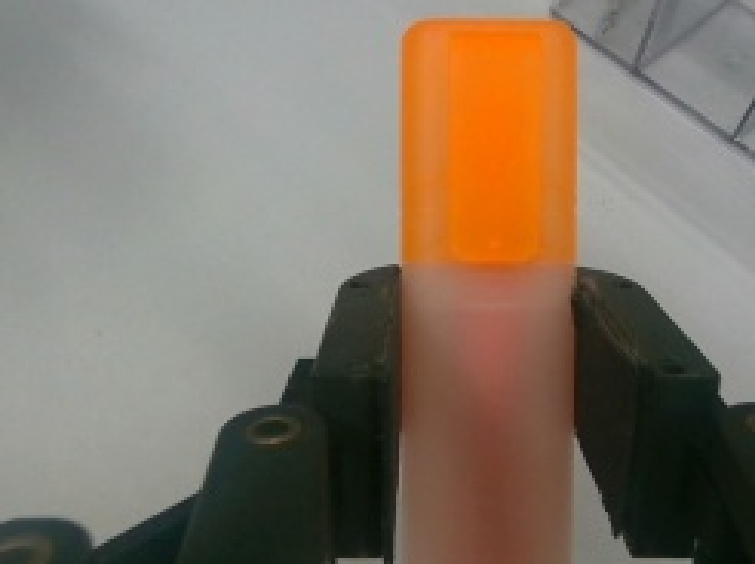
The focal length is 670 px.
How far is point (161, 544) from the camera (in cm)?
6.6
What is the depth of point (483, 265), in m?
0.084
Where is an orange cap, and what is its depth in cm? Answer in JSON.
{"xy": [486, 68], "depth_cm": 8.2}
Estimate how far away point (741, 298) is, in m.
0.192
